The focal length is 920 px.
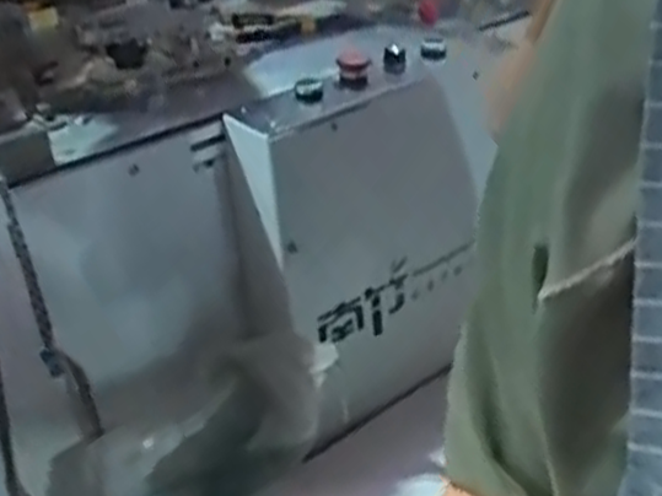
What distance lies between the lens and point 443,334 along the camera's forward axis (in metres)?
1.093

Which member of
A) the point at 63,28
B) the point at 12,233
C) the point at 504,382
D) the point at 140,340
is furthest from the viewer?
the point at 140,340

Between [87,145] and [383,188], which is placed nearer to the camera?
[87,145]

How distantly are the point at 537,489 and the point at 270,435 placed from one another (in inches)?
26.86

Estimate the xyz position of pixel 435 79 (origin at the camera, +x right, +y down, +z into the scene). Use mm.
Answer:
(111, -179, 975)

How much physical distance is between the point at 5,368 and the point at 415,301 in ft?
1.526

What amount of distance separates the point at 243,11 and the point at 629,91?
0.938 m

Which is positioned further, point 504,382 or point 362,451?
point 362,451

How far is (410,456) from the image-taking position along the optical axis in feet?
3.338

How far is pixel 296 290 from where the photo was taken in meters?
0.924

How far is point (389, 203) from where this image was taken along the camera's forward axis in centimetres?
98.8

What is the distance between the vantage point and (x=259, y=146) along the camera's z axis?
0.847 m

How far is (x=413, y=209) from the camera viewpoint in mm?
1014

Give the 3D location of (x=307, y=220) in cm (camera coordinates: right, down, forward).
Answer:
(-2.3, -2.7, 90.7)

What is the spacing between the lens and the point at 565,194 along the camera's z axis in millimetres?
241

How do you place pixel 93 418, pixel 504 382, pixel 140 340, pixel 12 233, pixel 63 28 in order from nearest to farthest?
pixel 504 382 < pixel 12 233 < pixel 93 418 < pixel 63 28 < pixel 140 340

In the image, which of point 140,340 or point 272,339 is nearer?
point 272,339

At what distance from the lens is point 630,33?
0.771ft

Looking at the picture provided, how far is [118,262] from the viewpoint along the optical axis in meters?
0.988

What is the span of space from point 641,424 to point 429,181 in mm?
797

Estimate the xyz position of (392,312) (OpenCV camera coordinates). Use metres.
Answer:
(0.069, 0.073, 1.037)

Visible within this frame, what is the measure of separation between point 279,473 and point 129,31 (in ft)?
1.655

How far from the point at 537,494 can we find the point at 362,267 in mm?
637
